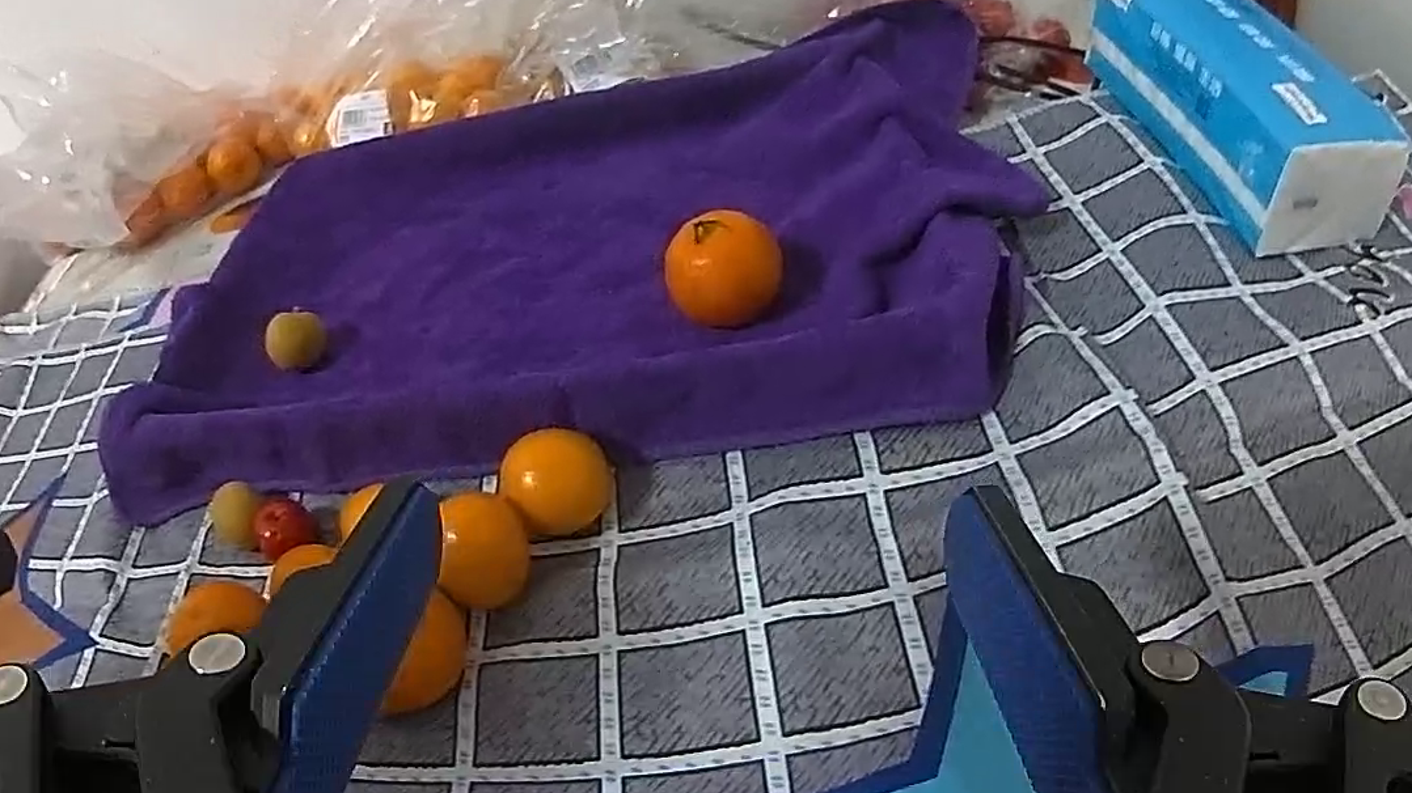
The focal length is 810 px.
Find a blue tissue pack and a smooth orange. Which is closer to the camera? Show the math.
Blue tissue pack: pixel (1301, 162), depth ≈ 23.2 cm
Smooth orange: pixel (718, 262), depth ≈ 28.2 cm
Compare the depths: 23.2 < 28.2
Closer: blue tissue pack
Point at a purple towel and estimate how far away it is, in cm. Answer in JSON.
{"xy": [478, 268], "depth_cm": 36.1}
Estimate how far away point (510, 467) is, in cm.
23.9
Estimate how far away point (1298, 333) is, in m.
0.227
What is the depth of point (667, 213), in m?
0.365
